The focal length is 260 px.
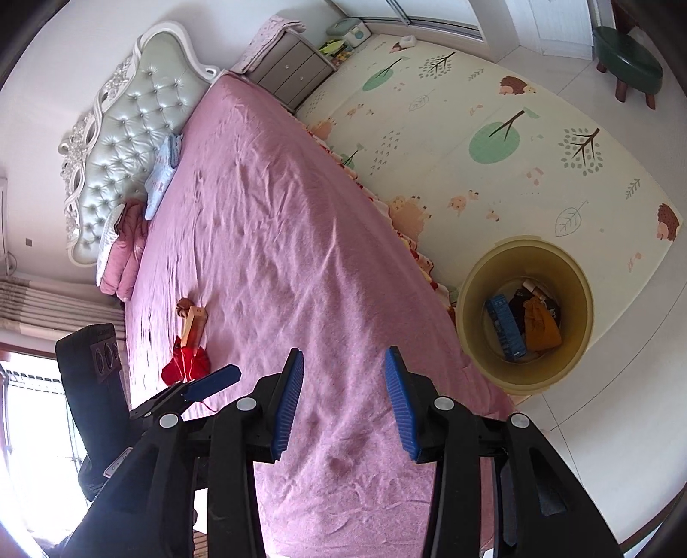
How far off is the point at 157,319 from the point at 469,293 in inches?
42.39

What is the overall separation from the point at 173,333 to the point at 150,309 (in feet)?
1.448

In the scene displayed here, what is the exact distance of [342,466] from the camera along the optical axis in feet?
0.887

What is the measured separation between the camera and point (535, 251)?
41.5cm

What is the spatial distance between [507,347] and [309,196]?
59.2 cm

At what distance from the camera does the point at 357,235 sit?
38.3cm

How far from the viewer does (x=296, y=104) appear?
4.535 ft

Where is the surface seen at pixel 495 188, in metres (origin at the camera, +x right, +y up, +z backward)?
(0.483, 0.315, -0.683)

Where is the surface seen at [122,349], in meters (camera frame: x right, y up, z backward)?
(-2.078, -0.575, -1.802)

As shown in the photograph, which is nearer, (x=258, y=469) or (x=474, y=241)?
(x=258, y=469)

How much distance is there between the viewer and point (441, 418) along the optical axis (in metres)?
0.074

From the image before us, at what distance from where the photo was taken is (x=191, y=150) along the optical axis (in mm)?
1028

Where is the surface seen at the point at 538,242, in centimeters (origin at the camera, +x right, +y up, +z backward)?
(36.4, 8.6, -38.4)

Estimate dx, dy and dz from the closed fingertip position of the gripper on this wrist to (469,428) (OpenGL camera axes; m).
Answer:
(0.038, -0.007, 0.063)

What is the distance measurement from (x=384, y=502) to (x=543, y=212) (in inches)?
31.55

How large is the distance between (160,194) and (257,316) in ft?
4.537

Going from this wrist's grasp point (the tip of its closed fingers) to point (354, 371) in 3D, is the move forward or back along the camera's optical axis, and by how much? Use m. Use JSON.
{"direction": "forward", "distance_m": 0.166}

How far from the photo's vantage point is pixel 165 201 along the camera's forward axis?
114.7 centimetres

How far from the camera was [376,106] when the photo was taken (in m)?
1.020

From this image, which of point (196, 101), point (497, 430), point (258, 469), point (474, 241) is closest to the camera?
point (497, 430)

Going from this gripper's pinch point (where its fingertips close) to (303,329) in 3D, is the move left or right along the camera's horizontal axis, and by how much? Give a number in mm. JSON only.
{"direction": "left", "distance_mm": 53}

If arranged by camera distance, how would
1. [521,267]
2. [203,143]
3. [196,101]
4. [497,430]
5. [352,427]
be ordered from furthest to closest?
[196,101] > [203,143] > [521,267] > [352,427] > [497,430]

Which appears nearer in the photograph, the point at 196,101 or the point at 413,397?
the point at 413,397

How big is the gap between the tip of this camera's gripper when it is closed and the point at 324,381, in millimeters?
205

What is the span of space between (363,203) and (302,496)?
1.817ft

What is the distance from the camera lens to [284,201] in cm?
44.2
